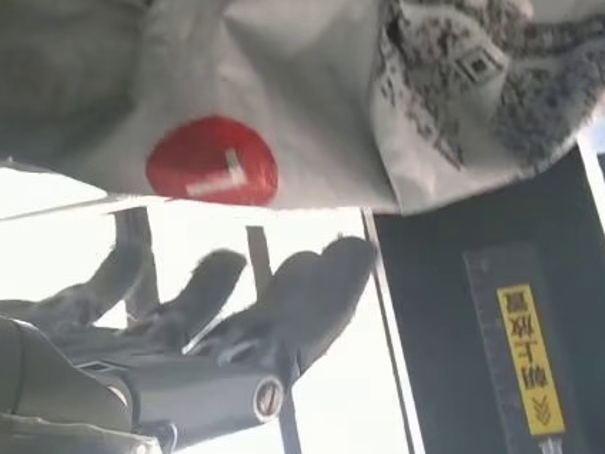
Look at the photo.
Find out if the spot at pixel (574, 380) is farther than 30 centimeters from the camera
yes
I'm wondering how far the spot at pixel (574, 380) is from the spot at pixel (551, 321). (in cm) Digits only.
3.8
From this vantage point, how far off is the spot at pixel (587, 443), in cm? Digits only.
41.2
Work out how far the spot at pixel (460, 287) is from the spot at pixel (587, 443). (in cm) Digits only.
12.0
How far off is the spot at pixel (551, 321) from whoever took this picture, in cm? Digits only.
42.3
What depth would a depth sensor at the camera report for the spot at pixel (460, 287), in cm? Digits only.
42.5
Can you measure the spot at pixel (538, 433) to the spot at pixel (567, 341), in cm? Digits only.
6.1
